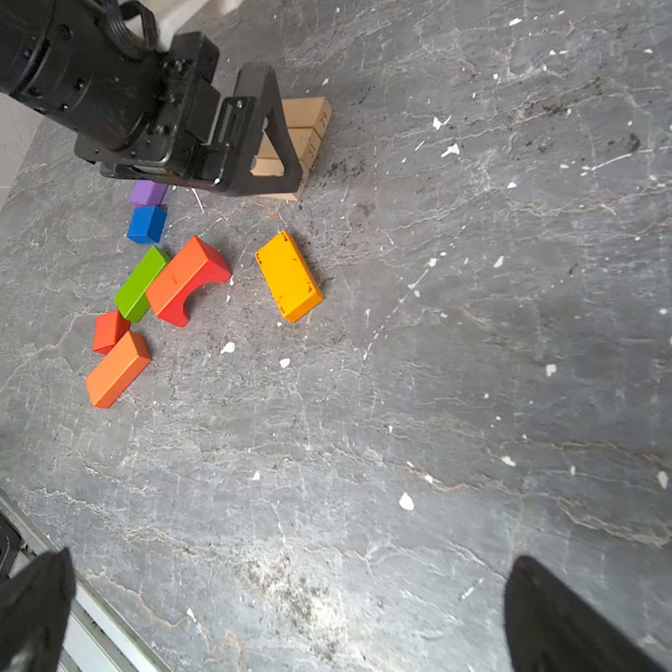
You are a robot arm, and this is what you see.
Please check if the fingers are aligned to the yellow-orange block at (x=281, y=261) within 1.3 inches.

Yes.

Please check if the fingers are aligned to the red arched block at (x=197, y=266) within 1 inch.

No.

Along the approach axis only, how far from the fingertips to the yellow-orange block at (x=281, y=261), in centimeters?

Approximately 23.5 centimeters.

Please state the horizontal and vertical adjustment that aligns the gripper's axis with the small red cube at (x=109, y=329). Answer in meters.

The in-plane displacement from the gripper axis to the small red cube at (x=109, y=329) amounts to 0.152 meters to the left and 0.095 meters down.

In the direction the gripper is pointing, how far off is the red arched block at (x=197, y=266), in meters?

Roughly 0.254 meters.

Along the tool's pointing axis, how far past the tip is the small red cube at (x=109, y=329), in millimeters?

285 millimeters forward.

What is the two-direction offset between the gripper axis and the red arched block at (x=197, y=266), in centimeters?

It's 6.4 centimeters to the left and 2.9 centimeters down in the gripper's frame.

